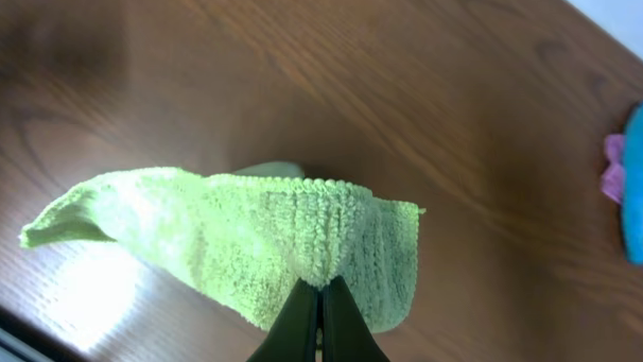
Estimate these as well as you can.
[request] Depth to the spot at pixel (x=309, y=135), please. Give it in millimetres.
[reply] 420
[request] What is the Euclidean distance between the spot at pixel (x=422, y=160) and the spot at pixel (x=449, y=240)? Give it in millimetres.
[reply] 106
[request] Can you tell how far the spot at pixel (x=485, y=139) is from the camera? Give it in millimetres.
[reply] 457
